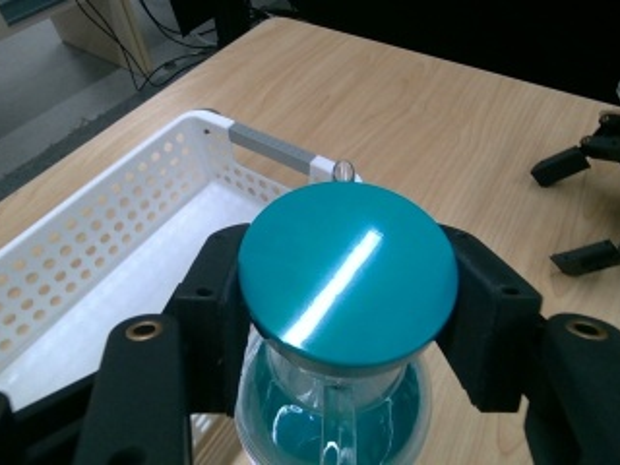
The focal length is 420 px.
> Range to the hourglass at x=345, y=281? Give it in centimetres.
8 centimetres
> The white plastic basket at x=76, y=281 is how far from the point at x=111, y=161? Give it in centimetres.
16 centimetres
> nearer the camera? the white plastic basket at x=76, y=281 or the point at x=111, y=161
the white plastic basket at x=76, y=281
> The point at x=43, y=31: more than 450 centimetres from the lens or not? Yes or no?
no
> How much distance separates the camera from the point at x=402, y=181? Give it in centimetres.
40 centimetres
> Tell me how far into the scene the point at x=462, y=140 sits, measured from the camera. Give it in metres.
0.43 metres
